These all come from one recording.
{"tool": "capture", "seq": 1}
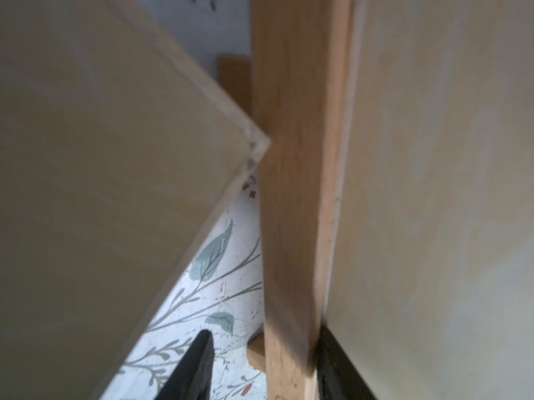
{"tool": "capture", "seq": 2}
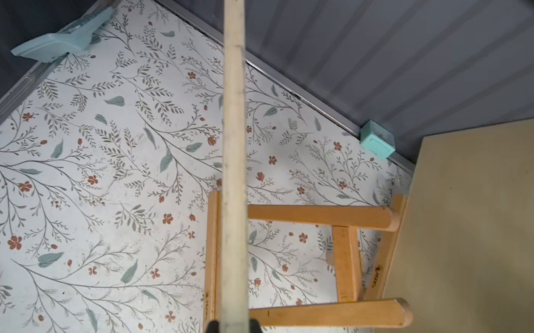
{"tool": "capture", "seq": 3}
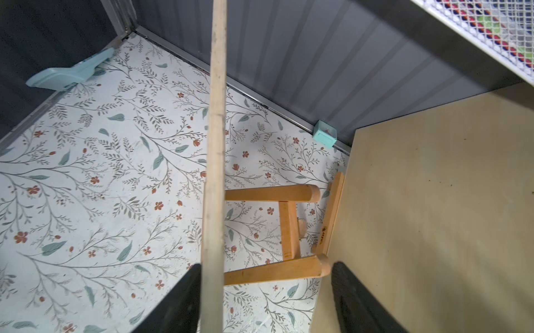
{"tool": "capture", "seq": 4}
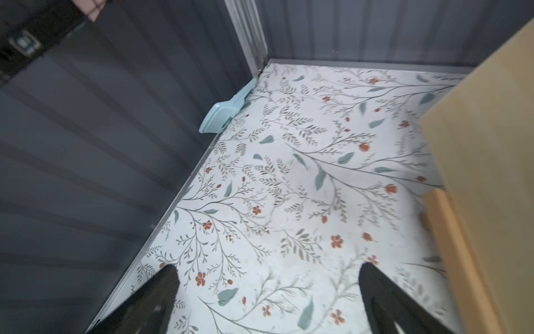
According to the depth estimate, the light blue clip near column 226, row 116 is 0.400 metres from the camera.
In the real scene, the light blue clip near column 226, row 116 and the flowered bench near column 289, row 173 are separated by 0.185 metres, point to point.
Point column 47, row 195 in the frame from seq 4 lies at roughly 0.259 metres from the camera.
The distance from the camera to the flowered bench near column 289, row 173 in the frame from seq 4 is 0.324 metres.
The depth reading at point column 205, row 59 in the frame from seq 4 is 0.409 metres.
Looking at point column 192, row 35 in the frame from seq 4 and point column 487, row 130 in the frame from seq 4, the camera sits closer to point column 487, row 130 in the frame from seq 4.
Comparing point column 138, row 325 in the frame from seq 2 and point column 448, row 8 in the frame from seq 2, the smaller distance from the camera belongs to point column 138, row 325 in the frame from seq 2.
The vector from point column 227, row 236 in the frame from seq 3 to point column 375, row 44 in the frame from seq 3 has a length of 0.446 metres.
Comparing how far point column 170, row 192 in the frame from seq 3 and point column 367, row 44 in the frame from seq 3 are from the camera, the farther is point column 170, row 192 in the frame from seq 3.
